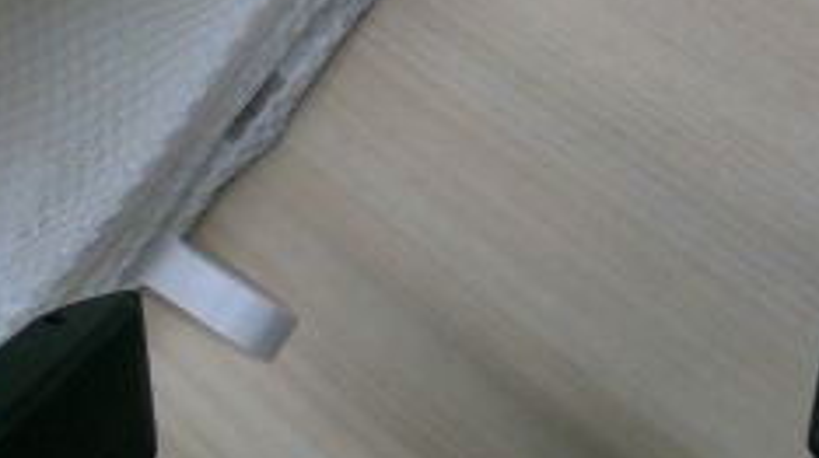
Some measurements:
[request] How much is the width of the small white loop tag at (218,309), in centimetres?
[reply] 1.2 cm.
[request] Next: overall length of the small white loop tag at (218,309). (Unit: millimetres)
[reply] 34 mm.
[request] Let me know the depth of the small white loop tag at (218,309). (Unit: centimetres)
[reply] 14.9 cm.
